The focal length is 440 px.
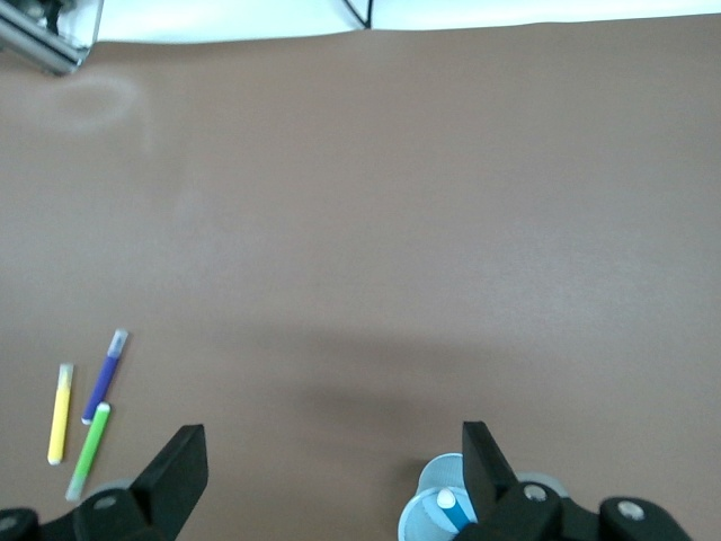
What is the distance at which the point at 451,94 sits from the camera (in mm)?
499

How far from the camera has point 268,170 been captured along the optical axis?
1.811 ft

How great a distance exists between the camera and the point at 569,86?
1.527 ft

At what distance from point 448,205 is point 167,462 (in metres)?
0.415

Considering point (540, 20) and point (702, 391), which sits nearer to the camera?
point (702, 391)

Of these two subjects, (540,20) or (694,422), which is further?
(540,20)

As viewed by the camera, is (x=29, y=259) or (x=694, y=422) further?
(x=29, y=259)

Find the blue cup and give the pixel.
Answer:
[434,513]

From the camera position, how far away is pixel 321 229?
0.525m

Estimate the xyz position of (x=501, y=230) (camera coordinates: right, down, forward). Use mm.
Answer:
(149, -45, 469)

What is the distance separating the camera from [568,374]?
0.438 m

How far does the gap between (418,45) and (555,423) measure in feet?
1.469

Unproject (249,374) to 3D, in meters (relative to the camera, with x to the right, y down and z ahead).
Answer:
(-0.138, 0.125, 0.531)

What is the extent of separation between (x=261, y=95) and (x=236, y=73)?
2.11 inches

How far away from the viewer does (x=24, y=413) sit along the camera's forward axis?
24.26 inches

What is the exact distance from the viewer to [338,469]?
49.0cm

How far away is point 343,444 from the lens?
0.492 metres

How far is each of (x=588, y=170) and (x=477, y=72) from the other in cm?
16.6
